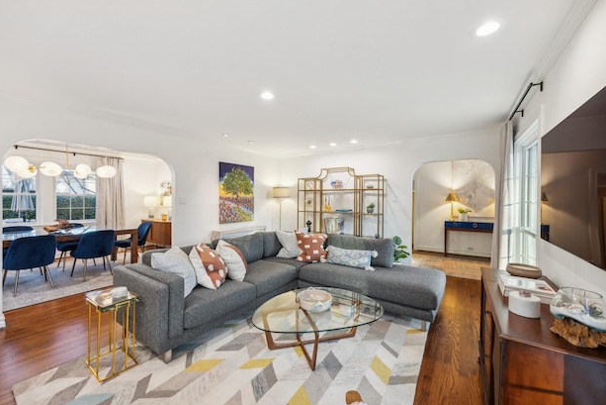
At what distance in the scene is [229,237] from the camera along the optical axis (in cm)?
501

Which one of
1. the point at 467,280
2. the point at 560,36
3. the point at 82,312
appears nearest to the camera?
the point at 560,36

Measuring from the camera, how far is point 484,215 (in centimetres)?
588

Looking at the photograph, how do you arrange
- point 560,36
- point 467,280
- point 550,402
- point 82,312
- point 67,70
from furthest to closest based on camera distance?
point 467,280 > point 82,312 > point 67,70 > point 560,36 > point 550,402

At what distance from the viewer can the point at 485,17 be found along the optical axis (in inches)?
59.8

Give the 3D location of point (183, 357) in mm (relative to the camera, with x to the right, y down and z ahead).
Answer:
(-972, 1261, 2112)

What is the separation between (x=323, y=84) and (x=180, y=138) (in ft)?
9.27

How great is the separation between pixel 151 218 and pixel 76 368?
519 cm

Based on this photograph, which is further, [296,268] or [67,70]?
[296,268]

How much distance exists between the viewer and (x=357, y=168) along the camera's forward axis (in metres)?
5.23

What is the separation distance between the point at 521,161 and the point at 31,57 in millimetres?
4876

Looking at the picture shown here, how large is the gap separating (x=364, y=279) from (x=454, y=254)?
438 cm

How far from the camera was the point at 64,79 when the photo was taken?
7.79ft

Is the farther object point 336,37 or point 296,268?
point 296,268

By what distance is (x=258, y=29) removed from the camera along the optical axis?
1657 millimetres

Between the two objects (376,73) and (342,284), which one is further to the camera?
(342,284)

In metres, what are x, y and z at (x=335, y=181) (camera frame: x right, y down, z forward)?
(0.70, -0.44, 5.51)

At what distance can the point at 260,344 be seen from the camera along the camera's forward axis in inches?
90.9

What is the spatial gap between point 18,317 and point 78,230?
2.18 m

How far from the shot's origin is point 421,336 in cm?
250

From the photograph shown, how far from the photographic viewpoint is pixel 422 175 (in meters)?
6.65

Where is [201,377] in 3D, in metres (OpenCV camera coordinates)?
(-0.74, 1.27, 1.89)

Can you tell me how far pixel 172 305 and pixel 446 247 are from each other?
610cm
